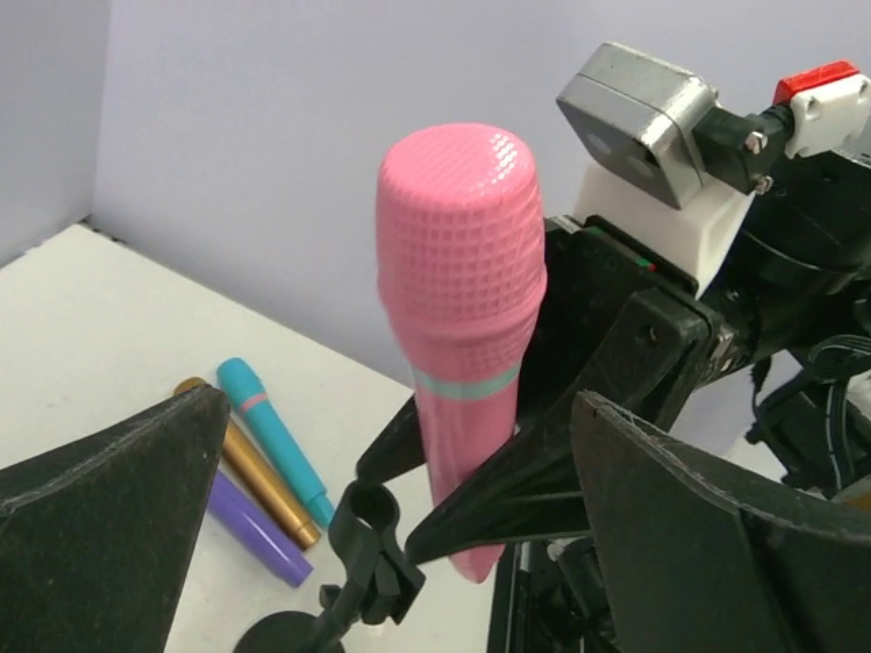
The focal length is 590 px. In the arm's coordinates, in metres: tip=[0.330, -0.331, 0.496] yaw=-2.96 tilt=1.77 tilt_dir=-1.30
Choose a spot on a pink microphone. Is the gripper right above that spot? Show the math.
Pink microphone: pixel (456, 193)
Going straight down, the gripper lands: below the image
Error right in the image: about -0.009 m
Error up in the image: about 0.010 m
Image right, in the arm's axes = (cos(yaw), sin(yaw)) = (cos(-2.96), sin(-2.96)) = (-0.984, -0.181)
Image up, in the arm's axes = (-sin(yaw), cos(yaw)) = (0.181, -0.984)
Move = error right * image right + error up * image up = -0.009 * (-0.984, -0.181) + 0.010 * (0.181, -0.984) = (0.011, -0.008) m
Goal = tip + move = (0.330, -0.331) + (0.011, -0.008) = (0.341, -0.339) m
Distance to move = sqrt(0.011^2 + (-0.008)^2) = 0.014 m
Lined up (within 0.02 m)? 0.014 < 0.02, so yes
